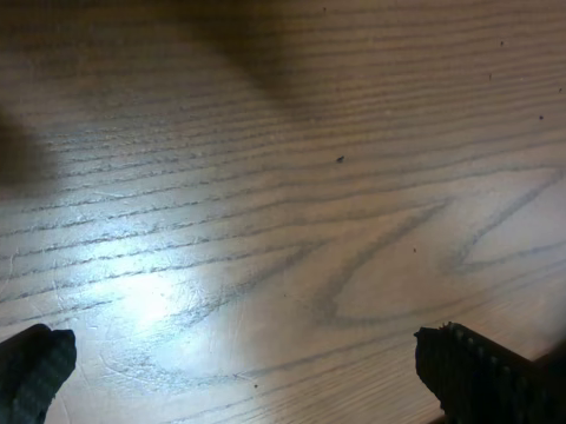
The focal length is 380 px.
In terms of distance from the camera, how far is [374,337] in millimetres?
236

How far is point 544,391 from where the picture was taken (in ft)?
0.218

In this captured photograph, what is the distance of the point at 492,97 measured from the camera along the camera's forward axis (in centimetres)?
20.4

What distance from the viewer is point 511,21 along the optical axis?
19.1 cm

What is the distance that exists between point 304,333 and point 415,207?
0.089 metres

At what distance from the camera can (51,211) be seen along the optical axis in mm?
124

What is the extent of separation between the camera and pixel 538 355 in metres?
0.359

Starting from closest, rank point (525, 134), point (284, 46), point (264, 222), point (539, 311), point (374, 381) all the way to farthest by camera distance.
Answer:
point (284, 46) < point (264, 222) < point (525, 134) < point (374, 381) < point (539, 311)

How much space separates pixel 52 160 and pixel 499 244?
0.854 feet

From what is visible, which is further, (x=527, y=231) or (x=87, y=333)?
(x=527, y=231)

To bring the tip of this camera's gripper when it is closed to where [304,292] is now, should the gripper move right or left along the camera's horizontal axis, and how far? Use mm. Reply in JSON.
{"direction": "right", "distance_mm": 20}

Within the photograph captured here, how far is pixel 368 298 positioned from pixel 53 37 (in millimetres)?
190

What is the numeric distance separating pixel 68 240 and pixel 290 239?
0.092m

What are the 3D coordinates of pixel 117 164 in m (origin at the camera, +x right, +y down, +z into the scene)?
(-0.058, -0.017, 0.128)

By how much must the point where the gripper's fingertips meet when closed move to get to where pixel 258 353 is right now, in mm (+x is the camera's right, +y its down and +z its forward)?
(-3, 39, 101)

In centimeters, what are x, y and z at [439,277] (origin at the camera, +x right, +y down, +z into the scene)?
(9.5, 4.0, 24.3)

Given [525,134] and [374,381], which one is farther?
[374,381]

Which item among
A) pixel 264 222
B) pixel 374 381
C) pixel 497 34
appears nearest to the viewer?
pixel 264 222

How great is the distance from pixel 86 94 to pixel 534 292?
335 mm

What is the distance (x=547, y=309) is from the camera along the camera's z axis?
331mm

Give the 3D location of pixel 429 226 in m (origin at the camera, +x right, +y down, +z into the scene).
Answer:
(0.081, 0.008, 0.220)

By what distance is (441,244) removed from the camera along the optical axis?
0.232 m

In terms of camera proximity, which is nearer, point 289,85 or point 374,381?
point 289,85

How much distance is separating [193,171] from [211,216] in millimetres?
21

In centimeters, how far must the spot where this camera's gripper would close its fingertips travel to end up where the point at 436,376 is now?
4.8

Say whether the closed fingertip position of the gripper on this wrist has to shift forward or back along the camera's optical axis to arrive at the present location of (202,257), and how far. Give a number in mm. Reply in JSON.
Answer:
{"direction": "forward", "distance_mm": 64}

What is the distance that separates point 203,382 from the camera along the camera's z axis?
7.30 inches
